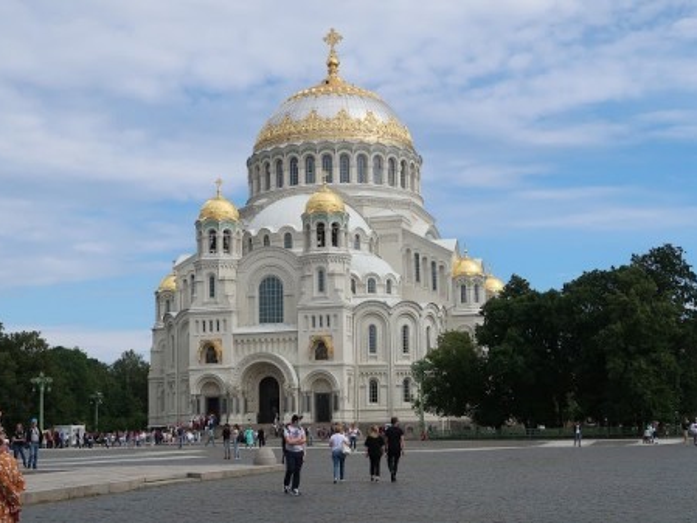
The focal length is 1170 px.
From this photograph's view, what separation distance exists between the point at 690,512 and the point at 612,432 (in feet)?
145

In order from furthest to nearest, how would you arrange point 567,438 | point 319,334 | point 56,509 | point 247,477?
point 319,334
point 567,438
point 247,477
point 56,509

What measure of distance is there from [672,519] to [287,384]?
2332 inches

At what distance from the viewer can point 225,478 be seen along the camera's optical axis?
26.9 metres

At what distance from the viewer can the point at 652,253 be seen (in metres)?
66.8

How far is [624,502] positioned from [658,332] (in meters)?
39.8

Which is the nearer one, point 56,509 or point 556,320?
point 56,509

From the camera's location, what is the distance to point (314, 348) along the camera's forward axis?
244ft

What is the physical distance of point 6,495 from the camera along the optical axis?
35.9ft

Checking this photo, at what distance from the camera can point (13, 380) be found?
76871 mm

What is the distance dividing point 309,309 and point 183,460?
119ft

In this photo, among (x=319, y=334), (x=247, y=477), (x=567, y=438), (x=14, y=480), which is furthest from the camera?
(x=319, y=334)

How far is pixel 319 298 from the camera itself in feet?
247

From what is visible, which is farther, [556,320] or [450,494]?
[556,320]

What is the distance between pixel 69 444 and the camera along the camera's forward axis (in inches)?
2736

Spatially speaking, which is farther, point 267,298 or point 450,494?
point 267,298

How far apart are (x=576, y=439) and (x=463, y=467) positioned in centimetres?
1898

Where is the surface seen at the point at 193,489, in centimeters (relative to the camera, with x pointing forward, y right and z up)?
(2296, -303, -446)

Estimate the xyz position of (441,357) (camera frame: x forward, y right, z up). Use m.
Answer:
(63.33, 5.04, -5.21)

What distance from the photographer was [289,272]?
77056 millimetres

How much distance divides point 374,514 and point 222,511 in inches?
95.7

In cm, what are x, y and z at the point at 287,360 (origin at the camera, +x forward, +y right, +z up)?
(7449, -384, -631)

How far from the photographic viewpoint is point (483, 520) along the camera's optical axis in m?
15.4
